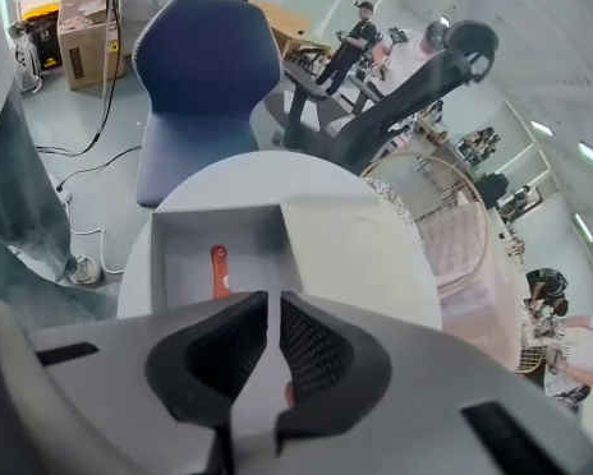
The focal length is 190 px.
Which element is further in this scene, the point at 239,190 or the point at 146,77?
the point at 146,77

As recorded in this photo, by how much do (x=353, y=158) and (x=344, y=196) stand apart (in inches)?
24.27

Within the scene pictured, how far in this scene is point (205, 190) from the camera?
0.223 meters

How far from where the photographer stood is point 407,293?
8.18 inches

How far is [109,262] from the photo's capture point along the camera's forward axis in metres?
0.603

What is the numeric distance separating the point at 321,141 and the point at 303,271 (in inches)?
28.83

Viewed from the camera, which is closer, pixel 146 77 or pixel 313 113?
pixel 146 77

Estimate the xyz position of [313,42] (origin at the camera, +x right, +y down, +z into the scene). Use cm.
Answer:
(32.9, -280.5, 193.0)

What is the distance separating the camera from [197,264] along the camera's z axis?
18.6 centimetres

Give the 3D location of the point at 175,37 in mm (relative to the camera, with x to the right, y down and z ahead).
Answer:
(-304, -495, 264)

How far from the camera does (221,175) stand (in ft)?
0.795

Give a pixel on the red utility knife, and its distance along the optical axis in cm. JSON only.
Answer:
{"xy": [219, 270], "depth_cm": 19.2}

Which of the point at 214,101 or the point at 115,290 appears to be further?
the point at 115,290

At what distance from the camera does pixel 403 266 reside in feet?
0.731

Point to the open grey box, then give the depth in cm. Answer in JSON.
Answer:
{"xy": [178, 248], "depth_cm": 18.2}

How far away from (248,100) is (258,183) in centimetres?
49.1

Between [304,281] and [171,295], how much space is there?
13.0 centimetres

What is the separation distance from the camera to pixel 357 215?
217 mm

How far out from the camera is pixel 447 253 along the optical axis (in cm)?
72.2
